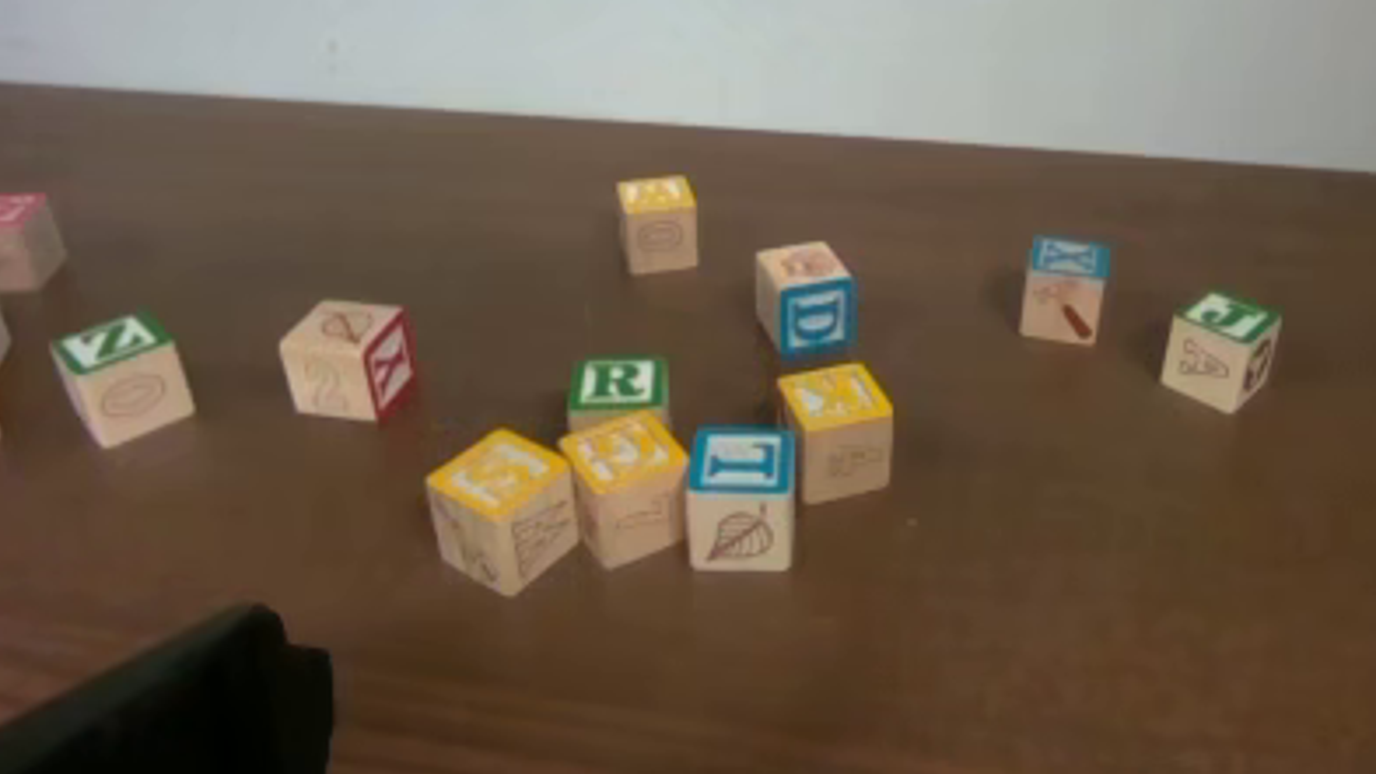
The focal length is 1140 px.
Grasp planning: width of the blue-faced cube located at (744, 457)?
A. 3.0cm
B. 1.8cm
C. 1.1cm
A.
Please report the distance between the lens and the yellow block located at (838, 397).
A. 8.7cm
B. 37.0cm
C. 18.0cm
B.
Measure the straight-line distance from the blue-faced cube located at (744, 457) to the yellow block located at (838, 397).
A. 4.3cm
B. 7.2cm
A.
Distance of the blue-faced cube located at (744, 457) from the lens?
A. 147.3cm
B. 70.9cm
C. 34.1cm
C.
